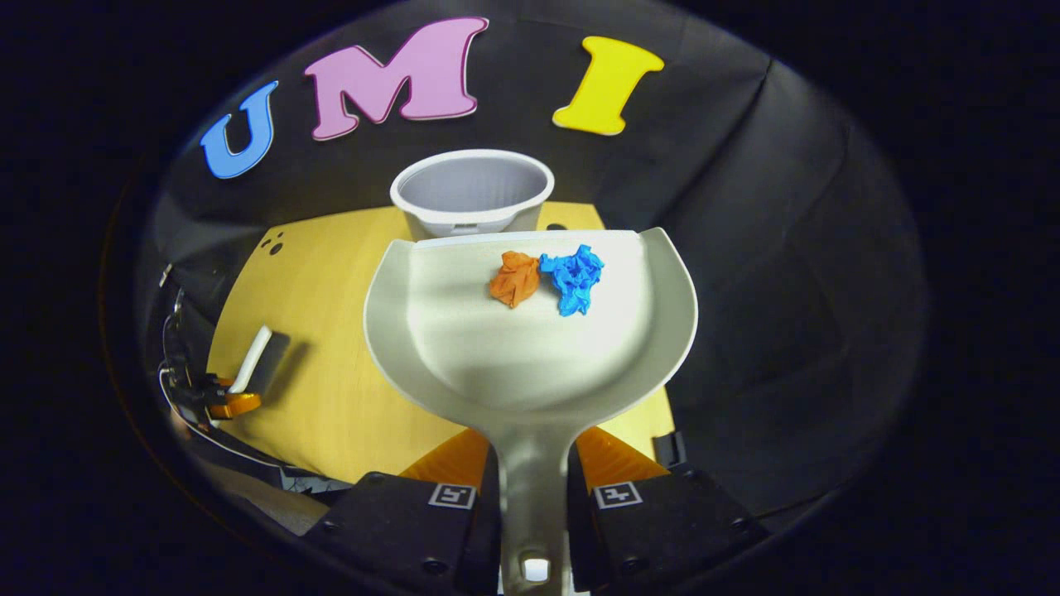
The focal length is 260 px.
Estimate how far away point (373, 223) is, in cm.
53.2
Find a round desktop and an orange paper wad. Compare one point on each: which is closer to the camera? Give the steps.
Round desktop: at (323, 331), depth ≈ 37.3 cm
Orange paper wad: at (515, 278), depth ≈ 17.7 cm
Depths: 17.7 < 37.3
Answer: orange paper wad
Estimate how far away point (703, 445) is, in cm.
49.7
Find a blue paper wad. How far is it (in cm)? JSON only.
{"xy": [573, 276], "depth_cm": 17.8}
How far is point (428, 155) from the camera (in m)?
0.417
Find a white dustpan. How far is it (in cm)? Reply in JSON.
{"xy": [513, 348], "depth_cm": 16.6}
